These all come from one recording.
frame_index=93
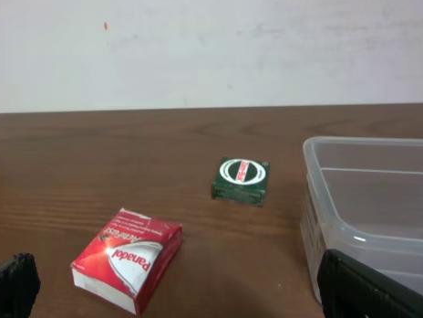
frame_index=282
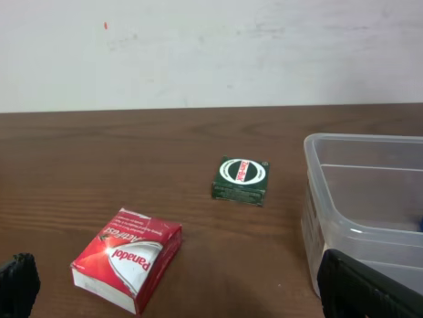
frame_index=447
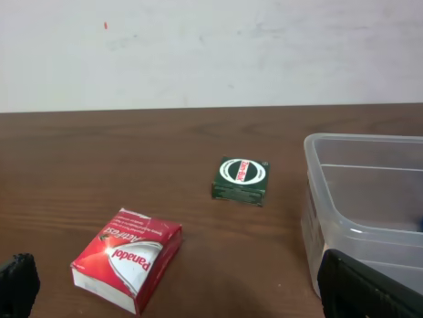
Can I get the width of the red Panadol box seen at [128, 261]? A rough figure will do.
72 millimetres

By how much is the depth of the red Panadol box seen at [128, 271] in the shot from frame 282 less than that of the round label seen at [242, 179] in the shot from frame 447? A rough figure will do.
109 millimetres

